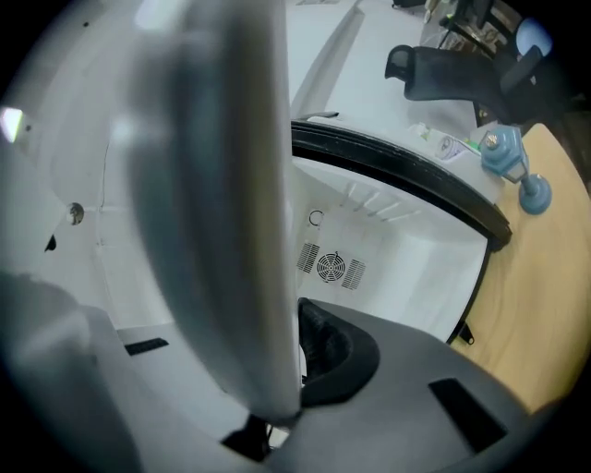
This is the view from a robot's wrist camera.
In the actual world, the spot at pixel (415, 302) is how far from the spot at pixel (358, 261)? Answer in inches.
About 9.8 in apart.
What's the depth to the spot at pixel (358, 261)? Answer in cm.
Somewhere near 38.7 cm.
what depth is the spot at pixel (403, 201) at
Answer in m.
Somewhere near 0.187 m.
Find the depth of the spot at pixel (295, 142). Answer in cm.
Its depth is about 18.0 cm.
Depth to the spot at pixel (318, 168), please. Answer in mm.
Somewhere near 205 mm.
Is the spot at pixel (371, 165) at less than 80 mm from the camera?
No.
